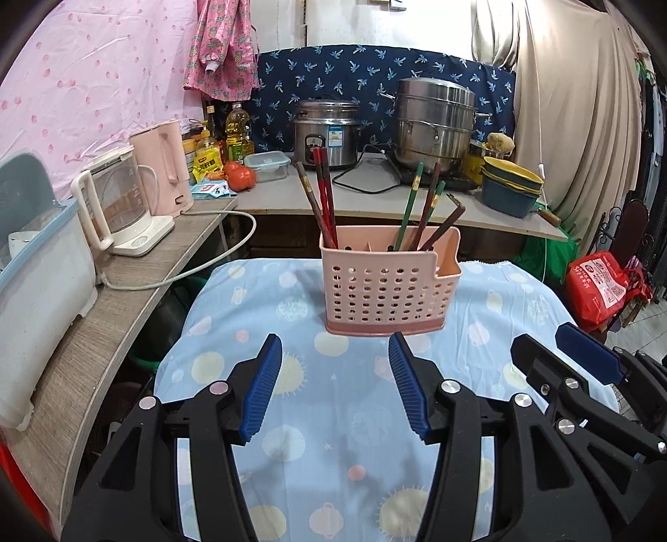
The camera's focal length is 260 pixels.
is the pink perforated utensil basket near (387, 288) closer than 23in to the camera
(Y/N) Y.
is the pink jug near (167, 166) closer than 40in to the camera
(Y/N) Y.
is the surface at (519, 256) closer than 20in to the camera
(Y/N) N.
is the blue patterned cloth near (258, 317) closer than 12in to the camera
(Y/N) N.
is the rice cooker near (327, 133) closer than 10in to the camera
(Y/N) N.
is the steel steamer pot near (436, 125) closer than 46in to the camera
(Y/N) Y.
